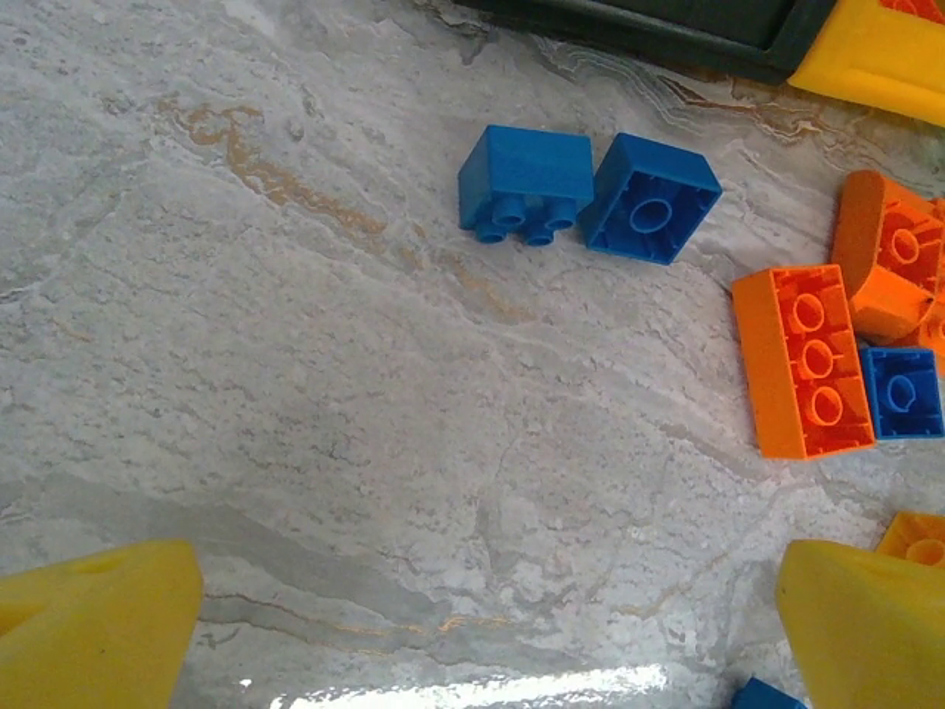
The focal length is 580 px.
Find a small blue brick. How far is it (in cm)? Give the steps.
Position in the image: (901, 377)
Endpoints: (895, 347), (909, 438)
Apparent size = √((909 - 895)² + (438 - 347)²) = 92 px
True size ≈ 3.2 cm
Distance from the camera = focal length · true size / apparent size = 580 · 3.2 / 92 = 20.2 cm
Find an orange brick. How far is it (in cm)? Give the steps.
Position in the image: (799, 343)
Endpoints: (783, 269), (819, 455)
Apparent size = √((819 - 783)² + (455 - 269)²) = 189 px
True size ≈ 6.2 cm
Distance from the camera = focal length · true size / apparent size = 580 · 6.2 / 189 = 19.0 cm
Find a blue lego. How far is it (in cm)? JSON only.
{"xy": [526, 180], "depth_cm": 15.9}
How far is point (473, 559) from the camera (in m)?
0.171
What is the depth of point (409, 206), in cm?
18.1
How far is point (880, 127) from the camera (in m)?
0.250
